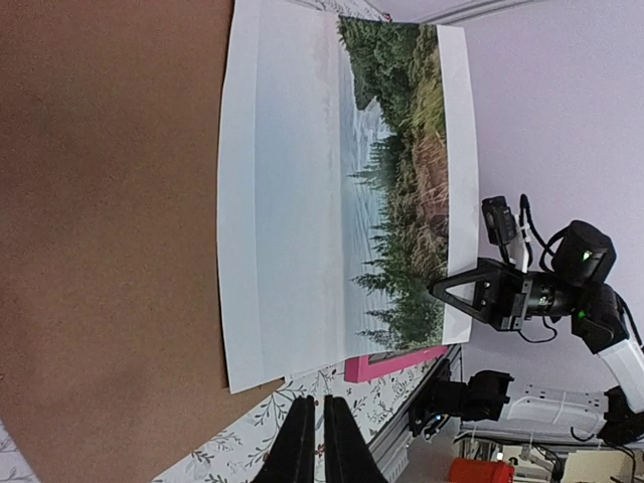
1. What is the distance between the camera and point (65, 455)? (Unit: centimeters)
14.3 cm
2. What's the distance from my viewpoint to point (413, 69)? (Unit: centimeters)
37.0 cm
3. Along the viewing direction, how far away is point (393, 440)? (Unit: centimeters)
46.8 cm
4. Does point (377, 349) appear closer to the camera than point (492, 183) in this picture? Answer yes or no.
Yes
